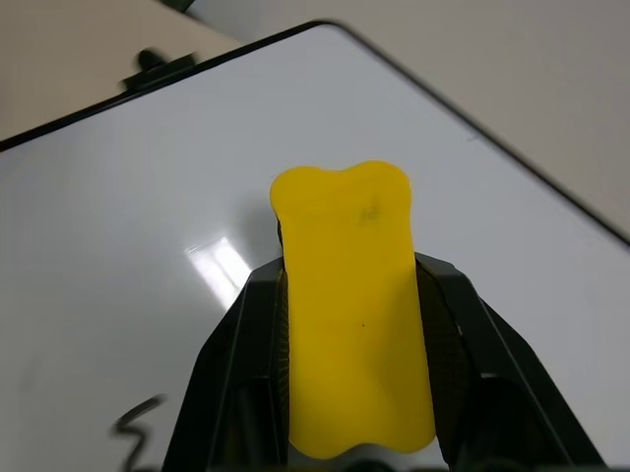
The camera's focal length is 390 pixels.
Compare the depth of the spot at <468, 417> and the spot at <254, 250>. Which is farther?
spot at <254, 250>
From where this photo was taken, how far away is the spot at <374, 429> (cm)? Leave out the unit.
7.8
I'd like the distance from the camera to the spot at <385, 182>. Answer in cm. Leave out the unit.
9.9
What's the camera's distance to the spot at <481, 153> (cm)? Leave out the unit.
13.7
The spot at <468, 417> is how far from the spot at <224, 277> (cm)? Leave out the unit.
7.4
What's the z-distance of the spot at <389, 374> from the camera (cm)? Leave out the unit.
8.1
